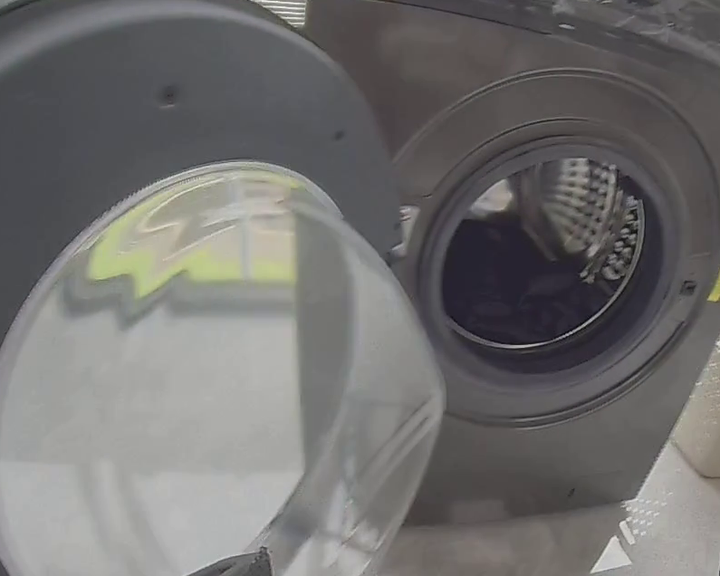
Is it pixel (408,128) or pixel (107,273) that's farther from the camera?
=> pixel (408,128)
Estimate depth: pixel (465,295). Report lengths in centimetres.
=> 58.3 cm
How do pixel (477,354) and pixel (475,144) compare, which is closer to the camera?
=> pixel (475,144)
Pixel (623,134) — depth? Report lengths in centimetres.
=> 42.4 cm
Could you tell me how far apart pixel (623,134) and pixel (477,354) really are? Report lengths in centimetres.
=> 31.4 cm
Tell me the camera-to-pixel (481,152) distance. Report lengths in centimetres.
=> 43.6 cm
